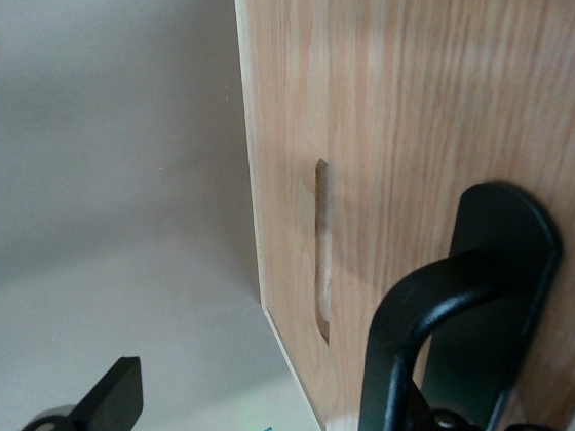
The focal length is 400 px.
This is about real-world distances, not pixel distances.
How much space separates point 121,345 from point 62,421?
0.314 meters

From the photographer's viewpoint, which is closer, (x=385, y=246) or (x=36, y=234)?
(x=385, y=246)

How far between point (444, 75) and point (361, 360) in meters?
0.150

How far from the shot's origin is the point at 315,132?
0.203 metres

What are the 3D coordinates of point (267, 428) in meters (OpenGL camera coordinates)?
(-0.027, -0.291, -0.542)

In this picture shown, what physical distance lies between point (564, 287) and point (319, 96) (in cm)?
13.3

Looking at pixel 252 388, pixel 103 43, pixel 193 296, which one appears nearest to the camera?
pixel 103 43

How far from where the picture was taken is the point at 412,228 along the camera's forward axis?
5.51 inches

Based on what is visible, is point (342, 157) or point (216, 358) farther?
point (216, 358)

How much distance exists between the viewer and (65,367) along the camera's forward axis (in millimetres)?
381

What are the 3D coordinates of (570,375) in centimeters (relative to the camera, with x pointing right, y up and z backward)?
(6.5, -3.7, -9.2)

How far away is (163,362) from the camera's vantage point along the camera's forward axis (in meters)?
0.421

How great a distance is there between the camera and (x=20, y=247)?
1.029 ft

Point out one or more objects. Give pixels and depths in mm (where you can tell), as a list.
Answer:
- black handle (448, 322)
- top drawer (436, 98): 115 mm

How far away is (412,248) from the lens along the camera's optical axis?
14.3cm

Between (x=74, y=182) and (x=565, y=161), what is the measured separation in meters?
0.316

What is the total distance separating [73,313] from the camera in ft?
1.172

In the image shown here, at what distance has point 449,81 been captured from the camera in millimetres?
108
